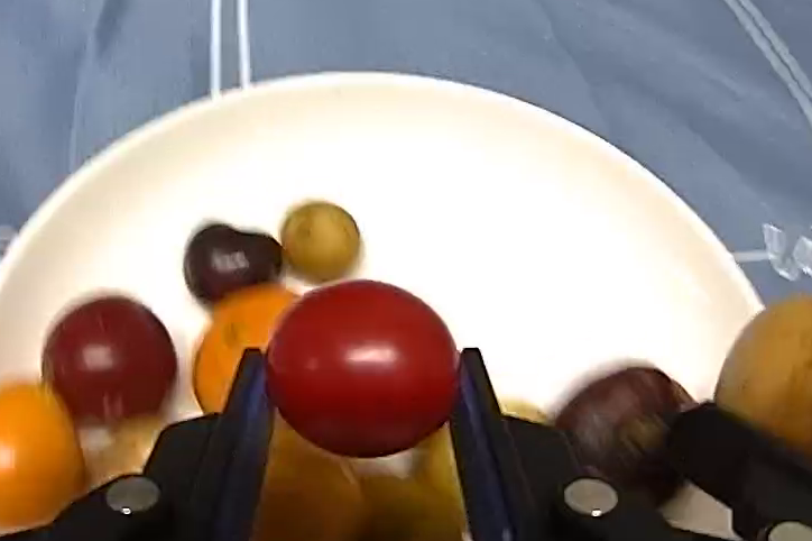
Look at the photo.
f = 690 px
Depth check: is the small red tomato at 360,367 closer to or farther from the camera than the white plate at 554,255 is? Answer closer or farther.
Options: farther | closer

closer

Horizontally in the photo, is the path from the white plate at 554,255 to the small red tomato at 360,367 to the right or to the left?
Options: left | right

left

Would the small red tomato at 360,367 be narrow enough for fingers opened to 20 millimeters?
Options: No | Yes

No

